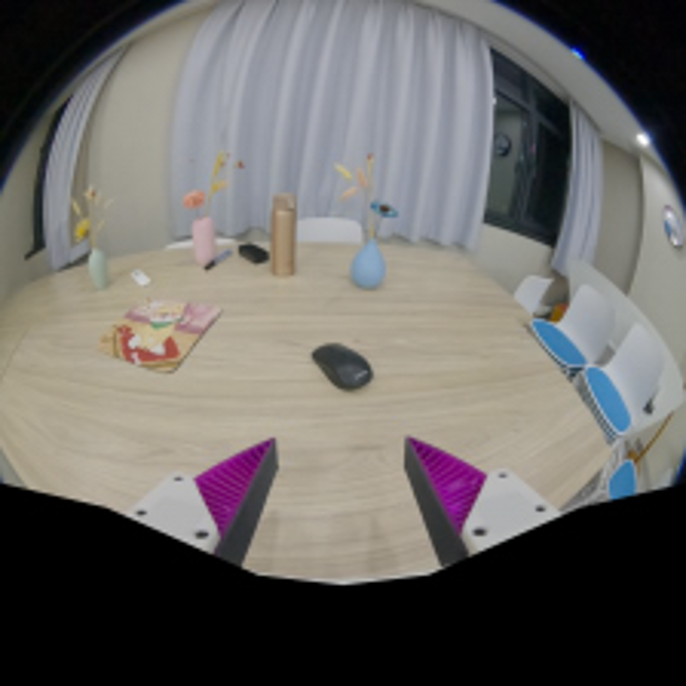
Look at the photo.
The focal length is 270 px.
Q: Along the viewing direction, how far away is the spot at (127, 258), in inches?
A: Close to 29.5 inches.
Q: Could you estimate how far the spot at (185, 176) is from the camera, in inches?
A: Looks like 36.4 inches.
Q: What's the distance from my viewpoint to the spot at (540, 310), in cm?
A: Estimated at 193.7 centimetres.
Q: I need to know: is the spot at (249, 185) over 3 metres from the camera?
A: no
